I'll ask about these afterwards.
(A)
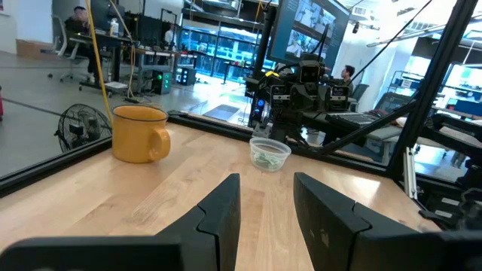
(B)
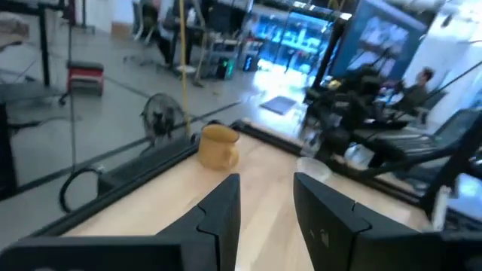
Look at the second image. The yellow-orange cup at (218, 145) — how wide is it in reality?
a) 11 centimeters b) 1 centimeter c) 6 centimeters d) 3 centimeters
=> a
